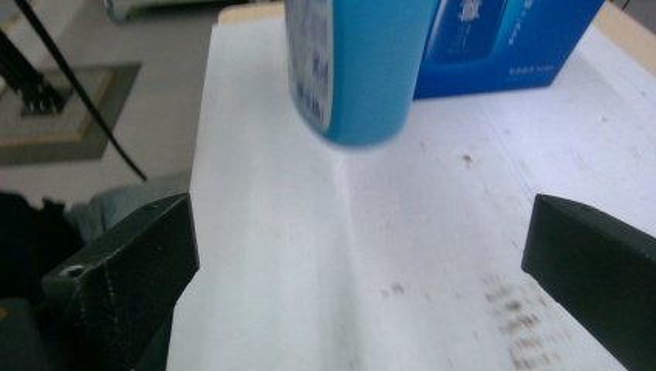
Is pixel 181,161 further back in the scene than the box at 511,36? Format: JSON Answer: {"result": true}
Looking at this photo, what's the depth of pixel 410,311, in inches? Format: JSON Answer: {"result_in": 9}
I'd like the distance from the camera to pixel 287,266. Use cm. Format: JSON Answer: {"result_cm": 26}
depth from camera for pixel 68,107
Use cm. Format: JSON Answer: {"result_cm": 131}
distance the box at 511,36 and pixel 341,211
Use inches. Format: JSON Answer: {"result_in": 9}
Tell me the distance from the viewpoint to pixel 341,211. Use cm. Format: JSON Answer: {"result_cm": 28}
